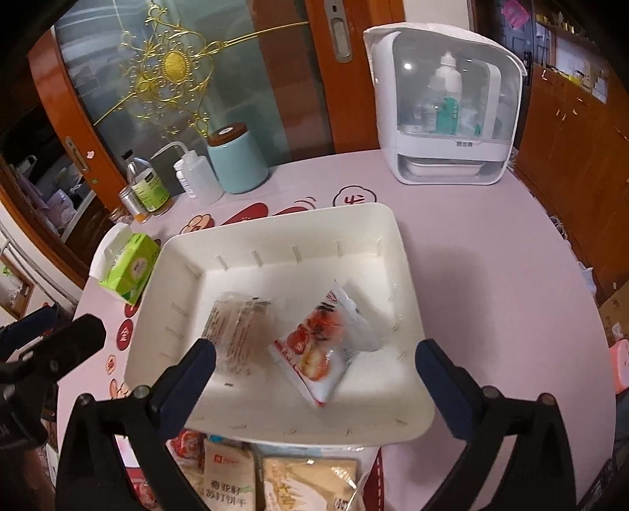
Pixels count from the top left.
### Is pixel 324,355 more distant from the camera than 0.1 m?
Yes

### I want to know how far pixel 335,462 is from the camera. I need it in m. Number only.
0.161

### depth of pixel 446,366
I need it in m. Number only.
0.080

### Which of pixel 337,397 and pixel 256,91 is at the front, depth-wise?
pixel 337,397

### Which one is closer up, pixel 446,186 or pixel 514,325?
pixel 514,325

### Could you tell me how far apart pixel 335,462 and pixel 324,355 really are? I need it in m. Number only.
0.105

